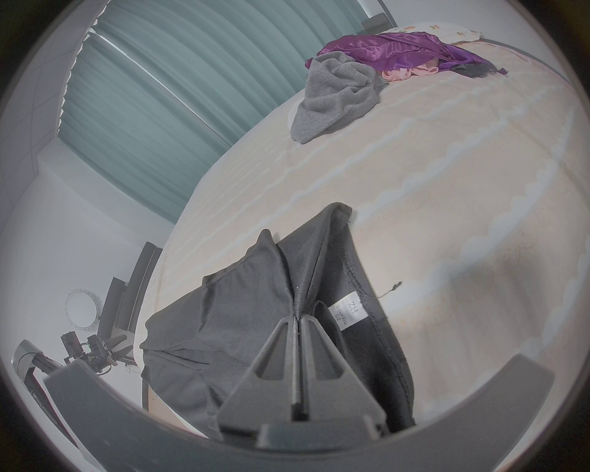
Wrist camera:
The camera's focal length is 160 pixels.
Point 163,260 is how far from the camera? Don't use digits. Sixty-four centimetres.
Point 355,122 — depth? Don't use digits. Twenty-one centimetres.
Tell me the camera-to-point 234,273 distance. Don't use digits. Nineteen centimetres.
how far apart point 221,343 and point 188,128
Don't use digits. One hundred eighty centimetres.
